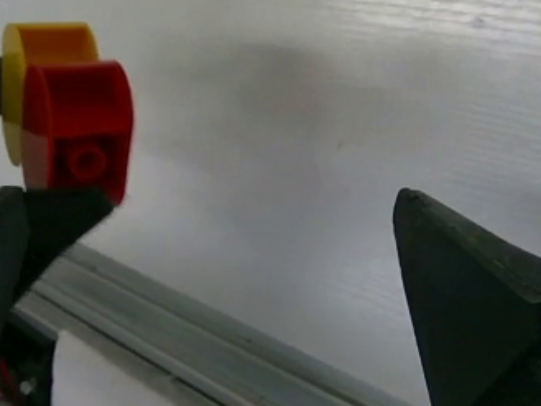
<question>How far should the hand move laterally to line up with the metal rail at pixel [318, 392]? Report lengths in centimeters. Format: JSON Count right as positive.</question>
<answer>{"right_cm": 4.9}</answer>
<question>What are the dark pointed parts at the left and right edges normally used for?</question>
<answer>Gripping and holding objects</answer>
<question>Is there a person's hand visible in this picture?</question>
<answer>No, none is visible</answer>
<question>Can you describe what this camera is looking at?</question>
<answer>The view looks down at a pale, slightly shiny surface with two dark gripper fingers reaching in from the sides. A red and a yellow plastic piece sit close together near the upper left. A grey strip with grooves runs diagonally across the lower part of the picture.</answer>
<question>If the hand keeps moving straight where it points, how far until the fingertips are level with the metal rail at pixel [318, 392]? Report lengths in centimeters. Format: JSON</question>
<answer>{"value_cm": 2.5}</answer>
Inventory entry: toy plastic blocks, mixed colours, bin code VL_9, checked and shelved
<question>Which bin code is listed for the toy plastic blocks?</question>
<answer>VL_9</answer>
